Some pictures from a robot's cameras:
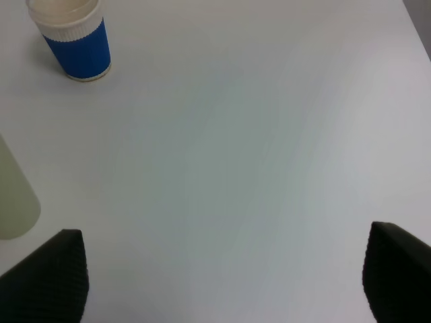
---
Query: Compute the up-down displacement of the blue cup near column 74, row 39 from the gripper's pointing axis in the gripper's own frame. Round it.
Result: Up 0.03 m.
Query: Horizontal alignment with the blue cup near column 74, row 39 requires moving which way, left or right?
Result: Left.
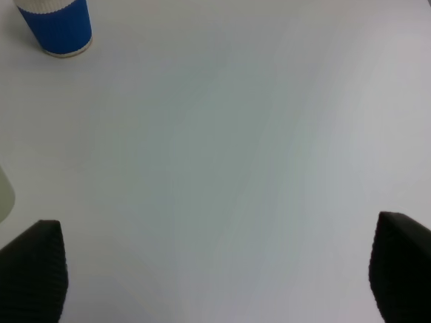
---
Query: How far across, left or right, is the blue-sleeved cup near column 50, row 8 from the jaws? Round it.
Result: Left 0.15 m.
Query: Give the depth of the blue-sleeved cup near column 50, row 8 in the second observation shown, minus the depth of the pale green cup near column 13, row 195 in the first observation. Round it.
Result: 0.08 m.
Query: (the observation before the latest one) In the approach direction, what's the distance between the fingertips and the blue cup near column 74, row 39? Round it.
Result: 0.35 m.
